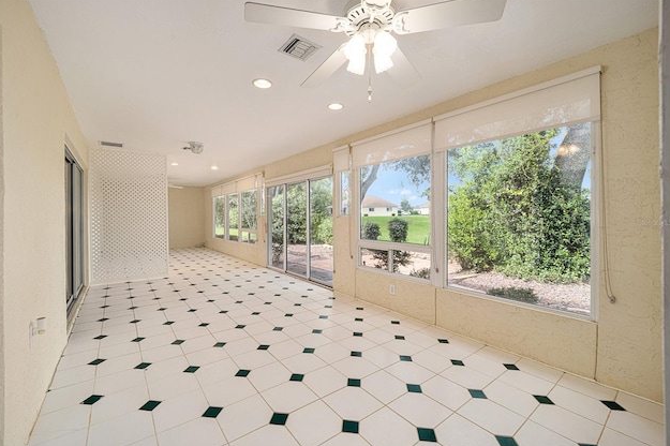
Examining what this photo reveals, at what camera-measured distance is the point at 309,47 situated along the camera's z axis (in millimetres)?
2206

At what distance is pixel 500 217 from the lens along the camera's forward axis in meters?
2.97

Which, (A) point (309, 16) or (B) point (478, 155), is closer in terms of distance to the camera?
(A) point (309, 16)

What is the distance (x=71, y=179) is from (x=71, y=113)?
4.02ft

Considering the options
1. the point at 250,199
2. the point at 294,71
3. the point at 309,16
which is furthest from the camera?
the point at 250,199

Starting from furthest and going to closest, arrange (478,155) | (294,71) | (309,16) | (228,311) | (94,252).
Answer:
(94,252), (228,311), (478,155), (294,71), (309,16)

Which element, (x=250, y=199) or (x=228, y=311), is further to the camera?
(x=250, y=199)

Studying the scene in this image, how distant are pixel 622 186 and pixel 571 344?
135 cm

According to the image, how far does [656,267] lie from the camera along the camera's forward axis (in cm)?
206

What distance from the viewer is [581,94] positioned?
2.37 metres

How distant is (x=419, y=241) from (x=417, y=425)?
2145 millimetres

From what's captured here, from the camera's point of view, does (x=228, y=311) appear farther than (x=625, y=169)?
Yes

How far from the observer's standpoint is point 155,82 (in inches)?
108

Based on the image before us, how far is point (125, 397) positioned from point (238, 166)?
19.2ft

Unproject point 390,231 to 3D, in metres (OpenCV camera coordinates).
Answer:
(0.78, 0.11, 4.08)

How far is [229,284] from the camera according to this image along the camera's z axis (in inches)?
220

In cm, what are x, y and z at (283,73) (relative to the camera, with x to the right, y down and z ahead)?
(-47, -136, 260)

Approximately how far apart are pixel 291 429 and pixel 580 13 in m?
3.30

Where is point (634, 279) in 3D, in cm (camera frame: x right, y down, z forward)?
(223, 42, 217)

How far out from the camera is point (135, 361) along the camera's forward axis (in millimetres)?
2661

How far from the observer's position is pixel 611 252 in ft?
7.45

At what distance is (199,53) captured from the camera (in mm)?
2282

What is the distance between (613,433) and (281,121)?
4225 mm
